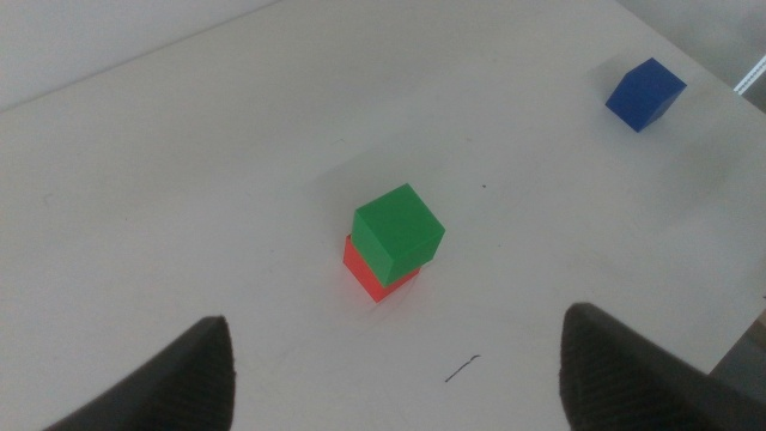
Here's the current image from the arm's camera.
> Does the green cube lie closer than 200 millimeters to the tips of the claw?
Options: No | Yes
No
